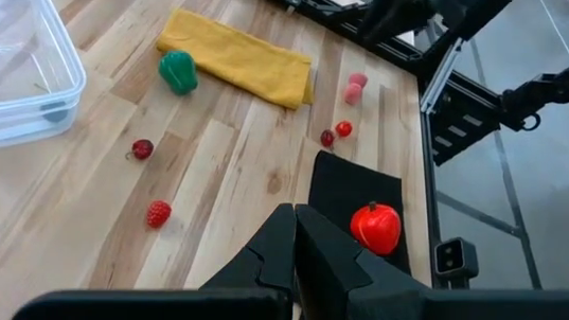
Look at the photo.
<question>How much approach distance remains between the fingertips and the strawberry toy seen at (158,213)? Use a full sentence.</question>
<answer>Along the tool axis, the strawberry toy seen at (158,213) sits beyond the tool tip by 21.6 cm.</answer>
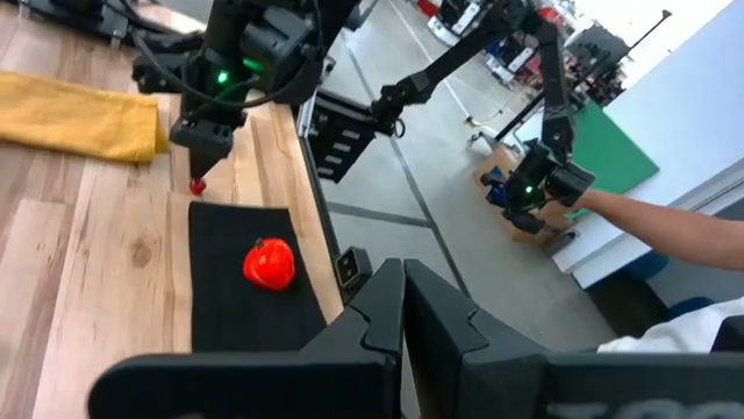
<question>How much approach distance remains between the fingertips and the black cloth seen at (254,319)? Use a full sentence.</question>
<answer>Along the tool axis, the black cloth seen at (254,319) sits beyond the tool tip by 26.9 cm.</answer>
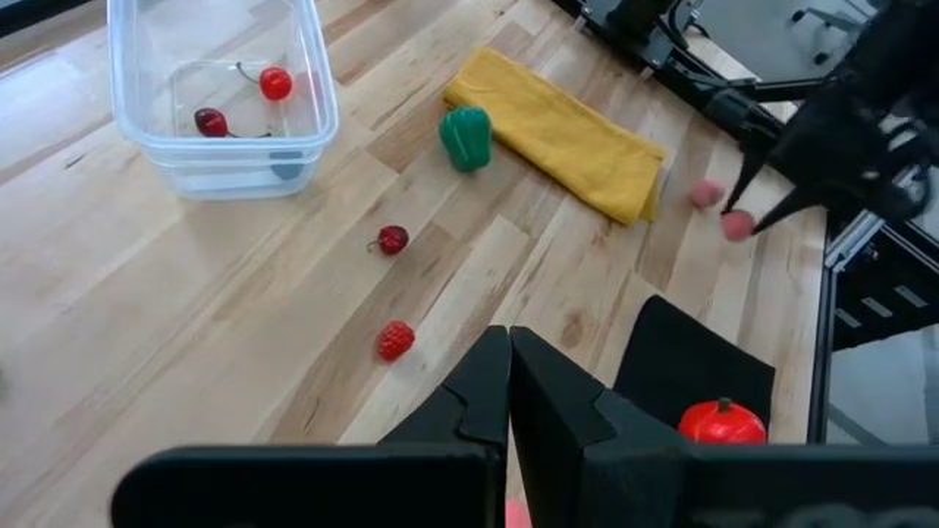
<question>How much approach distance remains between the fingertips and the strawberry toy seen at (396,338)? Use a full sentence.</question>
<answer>Along the tool axis, the strawberry toy seen at (396,338) sits beyond the tool tip by 19.4 cm.</answer>
